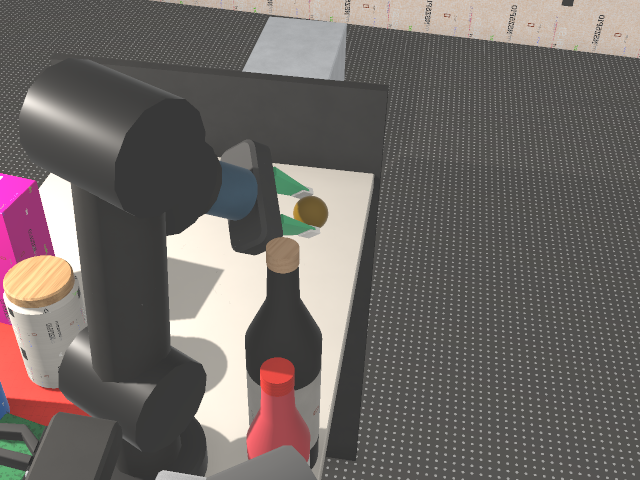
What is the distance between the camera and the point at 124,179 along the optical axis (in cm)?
57.5

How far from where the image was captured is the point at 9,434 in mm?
627

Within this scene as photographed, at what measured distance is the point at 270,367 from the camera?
0.68 m

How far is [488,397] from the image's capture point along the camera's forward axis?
6.525 ft

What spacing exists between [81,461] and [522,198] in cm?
225.3

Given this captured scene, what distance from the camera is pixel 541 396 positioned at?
2.00m

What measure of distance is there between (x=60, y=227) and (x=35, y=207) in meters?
0.24

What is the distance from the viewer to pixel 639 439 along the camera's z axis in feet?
6.23

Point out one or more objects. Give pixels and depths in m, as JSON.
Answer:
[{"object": "bottle", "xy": [277, 413], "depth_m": 0.692}]

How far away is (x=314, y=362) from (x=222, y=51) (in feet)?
9.48

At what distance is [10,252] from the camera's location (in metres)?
0.94

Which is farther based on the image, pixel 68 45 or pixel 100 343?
pixel 68 45

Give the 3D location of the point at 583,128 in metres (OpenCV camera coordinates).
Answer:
(1.013, -0.429, 3.020)

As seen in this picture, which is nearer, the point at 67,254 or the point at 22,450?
the point at 22,450

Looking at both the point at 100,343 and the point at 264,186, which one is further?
the point at 264,186

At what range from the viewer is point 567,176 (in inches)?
108.83

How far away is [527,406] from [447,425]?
0.22 metres

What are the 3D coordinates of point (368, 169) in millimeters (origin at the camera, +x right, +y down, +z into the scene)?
(81, -118, 1317)
